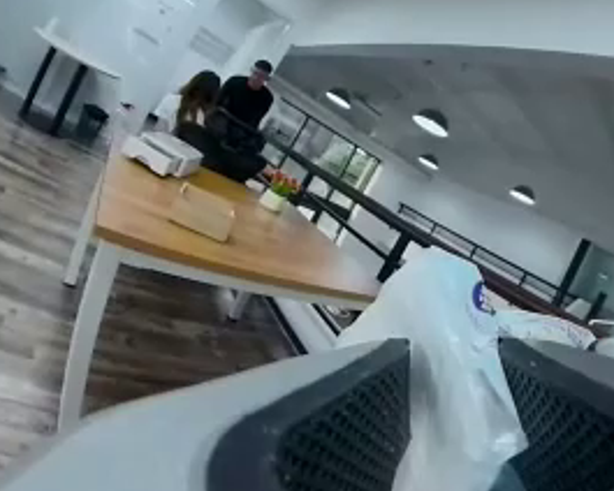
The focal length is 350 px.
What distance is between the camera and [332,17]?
363.3cm

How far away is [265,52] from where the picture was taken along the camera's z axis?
4.28 m

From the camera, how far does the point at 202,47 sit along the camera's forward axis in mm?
4023

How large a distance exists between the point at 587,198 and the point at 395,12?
4.93 metres

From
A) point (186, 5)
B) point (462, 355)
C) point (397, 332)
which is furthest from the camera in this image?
point (186, 5)

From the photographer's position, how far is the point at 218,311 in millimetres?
2219

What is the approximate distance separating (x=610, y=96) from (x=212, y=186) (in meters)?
4.11

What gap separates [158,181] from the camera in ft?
3.93

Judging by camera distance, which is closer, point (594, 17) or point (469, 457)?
point (469, 457)

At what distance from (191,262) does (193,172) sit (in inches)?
30.46

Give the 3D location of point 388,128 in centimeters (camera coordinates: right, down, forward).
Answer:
(157.6, -240.7, 686.1)

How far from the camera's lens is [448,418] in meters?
0.11

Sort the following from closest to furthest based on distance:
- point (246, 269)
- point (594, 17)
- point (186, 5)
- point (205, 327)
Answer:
point (246, 269) < point (594, 17) < point (205, 327) < point (186, 5)

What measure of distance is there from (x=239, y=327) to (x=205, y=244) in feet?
4.31

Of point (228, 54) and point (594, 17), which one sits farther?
point (228, 54)

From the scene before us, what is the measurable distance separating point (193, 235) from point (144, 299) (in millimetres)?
1162

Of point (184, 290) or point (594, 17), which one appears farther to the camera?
point (184, 290)

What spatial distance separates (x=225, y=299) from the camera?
7.848 feet

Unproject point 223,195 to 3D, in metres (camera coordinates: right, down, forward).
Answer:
(-0.337, -0.191, 1.471)

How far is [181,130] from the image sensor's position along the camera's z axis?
186.4 centimetres

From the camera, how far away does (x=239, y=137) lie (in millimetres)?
1896

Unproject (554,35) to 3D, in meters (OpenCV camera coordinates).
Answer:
(1.205, -1.075, 1.256)

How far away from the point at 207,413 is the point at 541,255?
7.22 meters
